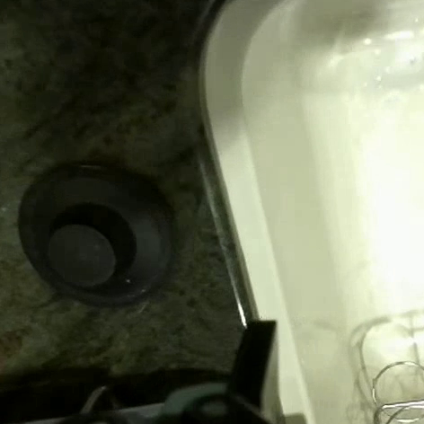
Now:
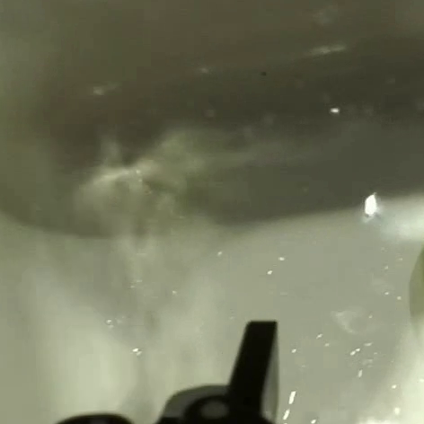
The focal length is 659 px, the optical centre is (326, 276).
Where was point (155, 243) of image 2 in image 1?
[360, 97]
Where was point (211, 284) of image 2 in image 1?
[391, 119]
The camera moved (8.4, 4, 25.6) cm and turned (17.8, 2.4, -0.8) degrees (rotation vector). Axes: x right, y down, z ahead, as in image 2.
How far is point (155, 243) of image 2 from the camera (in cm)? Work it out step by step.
Match in image 1: (360, 97)
Lens distortion: small
With the camera's turn undone = (360, 97) rotated by (-17.8, -2.4, 0.8) degrees = (332, 306)
Shift in x = 332 - 155 = 177 px
Pixels from centre = 332 - 326 = 6 px
Depth = (focal length * move right - pixels from centre * move ahead) / shift = (659 * 8.4 - 6 * 25.6) / 177 = (5535.6 - 153.6) / 177 = 5382 / 177 = 30.4 cm
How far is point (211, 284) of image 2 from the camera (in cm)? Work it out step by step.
Match in image 1: (391, 119)
Lens distortion: small
With the camera's turn undone = (391, 119) rotated by (-17.8, -2.4, 0.8) degrees = (362, 328)
Shift in x = 362 - 211 = 151 px
Pixels from centre = 362 - 326 = 36 px
Depth = (focal length * move right - pixels from centre * move ahead) / shift = (659 * 8.4 - 36 * 25.6) / 151 = (5535.6 - 921.6) / 151 = 4614 / 151 = 30.6 cm
